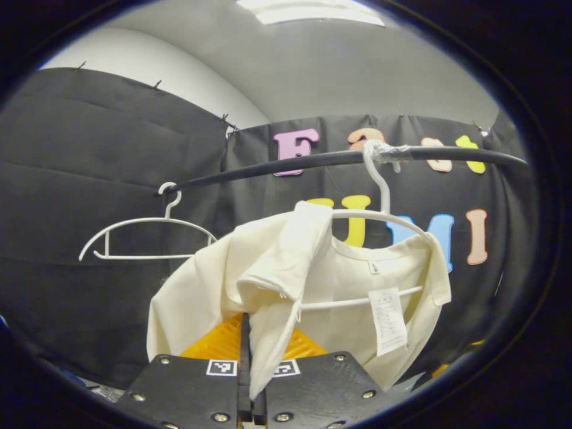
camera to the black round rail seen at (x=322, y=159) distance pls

9.1 inches

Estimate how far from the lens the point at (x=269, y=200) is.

40.9 inches

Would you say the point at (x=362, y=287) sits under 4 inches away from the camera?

no

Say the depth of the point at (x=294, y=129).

45.3 inches

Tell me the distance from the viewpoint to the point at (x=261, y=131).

48.4 inches

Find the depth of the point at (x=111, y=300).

18.5 inches

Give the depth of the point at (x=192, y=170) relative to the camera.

39.6 inches

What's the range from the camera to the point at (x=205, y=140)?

44.8 inches

